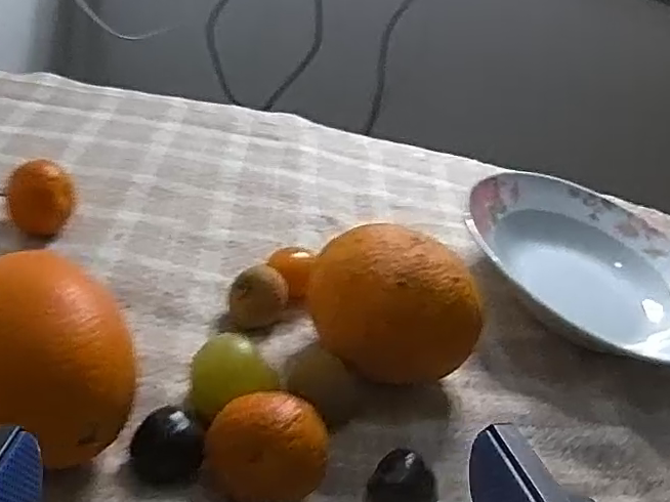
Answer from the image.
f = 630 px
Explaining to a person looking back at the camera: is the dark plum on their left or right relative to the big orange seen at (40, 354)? left
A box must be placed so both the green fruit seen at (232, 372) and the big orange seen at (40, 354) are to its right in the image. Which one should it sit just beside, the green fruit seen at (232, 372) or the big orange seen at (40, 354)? the big orange
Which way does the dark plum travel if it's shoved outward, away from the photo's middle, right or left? left
